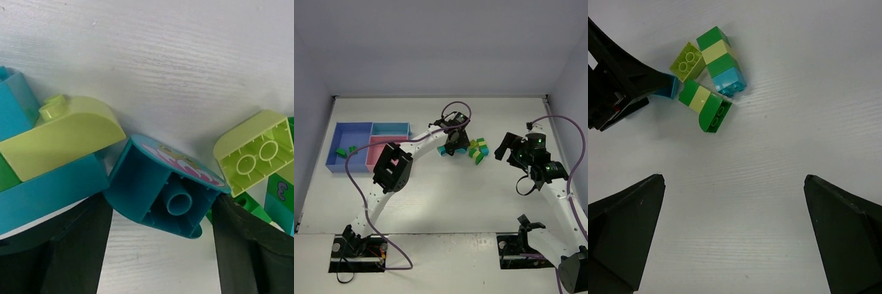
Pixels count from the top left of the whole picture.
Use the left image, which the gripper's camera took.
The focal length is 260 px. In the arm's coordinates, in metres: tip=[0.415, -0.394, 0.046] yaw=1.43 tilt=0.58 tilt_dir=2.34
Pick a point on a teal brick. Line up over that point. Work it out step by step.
Teal brick: pixel (162, 191)
Spot straight below the gripper: (160, 195)
Offset right in the picture ≈ -0.005 m
Offset up in the picture ≈ 0.014 m
Picture right, in the arm's axes = (cos(yaw), sin(yaw)) = (cos(1.43), sin(1.43)) = (0.140, 0.990)
Picture up, in the arm's axes = (-sin(yaw), cos(yaw)) = (-0.990, 0.140)
Move = offset right * picture right + offset up * picture up = -0.005 * (0.140, 0.990) + 0.014 * (-0.990, 0.140) = (-0.015, -0.003) m
Target = tip + move = (0.415, -0.394) + (-0.015, -0.003) = (0.400, -0.397) m
Length of the move = sqrt((-0.015)^2 + (-0.003)^2) = 0.015 m
Lined up before the move (within 0.02 m)? 0.015 < 0.02, so yes
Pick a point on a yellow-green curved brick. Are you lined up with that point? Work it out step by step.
Yellow-green curved brick: pixel (65, 137)
Spot straight below the gripper: (160, 195)
Offset right in the picture ≈ -0.044 m
Offset up in the picture ≈ 0.044 m
Picture right, in the arm's axes = (cos(yaw), sin(yaw)) = (cos(1.43), sin(1.43)) = (0.140, 0.990)
Picture up, in the arm's axes = (-sin(yaw), cos(yaw)) = (-0.990, 0.140)
Move = offset right * picture right + offset up * picture up = -0.044 * (0.140, 0.990) + 0.044 * (-0.990, 0.140) = (-0.050, -0.037) m
Target = tip + move = (0.415, -0.394) + (-0.050, -0.037) = (0.365, -0.431) m
Length of the move = sqrt((-0.050)^2 + (-0.037)^2) = 0.062 m
Lined up (within 0.02 m)? 0.062 >= 0.02, so no
